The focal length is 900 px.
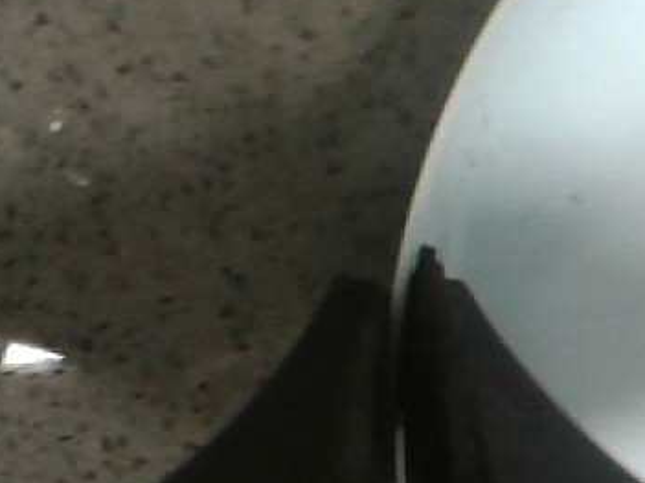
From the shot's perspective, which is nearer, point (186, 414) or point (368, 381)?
point (368, 381)

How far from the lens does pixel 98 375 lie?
0.143 meters

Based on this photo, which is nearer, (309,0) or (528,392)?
(528,392)

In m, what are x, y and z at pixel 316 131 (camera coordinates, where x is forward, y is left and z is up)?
(0.137, 0.001, 0.017)

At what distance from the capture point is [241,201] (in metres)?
0.138

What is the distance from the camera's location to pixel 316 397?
3.57 inches

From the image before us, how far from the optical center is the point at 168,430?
5.71 inches

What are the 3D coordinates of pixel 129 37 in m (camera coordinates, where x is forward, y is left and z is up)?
(0.133, 0.028, 0.030)

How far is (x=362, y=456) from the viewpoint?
81 millimetres

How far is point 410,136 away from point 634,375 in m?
0.055

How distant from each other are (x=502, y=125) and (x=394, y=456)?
0.054 meters

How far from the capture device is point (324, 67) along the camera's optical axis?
13.5 cm

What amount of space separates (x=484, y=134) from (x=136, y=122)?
52 mm

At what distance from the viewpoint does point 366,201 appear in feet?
0.457

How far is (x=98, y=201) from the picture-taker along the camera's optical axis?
0.138 metres

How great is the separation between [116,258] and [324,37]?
0.149 ft

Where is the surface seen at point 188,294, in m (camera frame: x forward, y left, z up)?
(0.141, 0.020, -0.008)

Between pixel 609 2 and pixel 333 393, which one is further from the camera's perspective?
pixel 609 2

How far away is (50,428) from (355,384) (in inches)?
2.69

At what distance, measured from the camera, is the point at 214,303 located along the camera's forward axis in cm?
14.1
